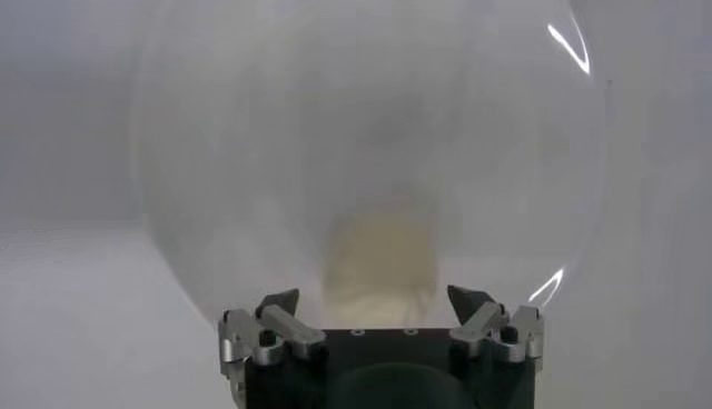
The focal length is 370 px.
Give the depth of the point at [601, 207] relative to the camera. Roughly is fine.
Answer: Roughly 28 centimetres.
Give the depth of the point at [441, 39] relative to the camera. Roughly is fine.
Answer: Roughly 25 centimetres.
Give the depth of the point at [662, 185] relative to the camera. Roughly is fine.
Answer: Roughly 31 centimetres.
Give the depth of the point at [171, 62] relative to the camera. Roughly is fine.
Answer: Roughly 20 centimetres.
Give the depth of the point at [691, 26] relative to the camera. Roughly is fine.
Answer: Roughly 30 centimetres.
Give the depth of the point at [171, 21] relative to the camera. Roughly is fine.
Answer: Roughly 20 centimetres.
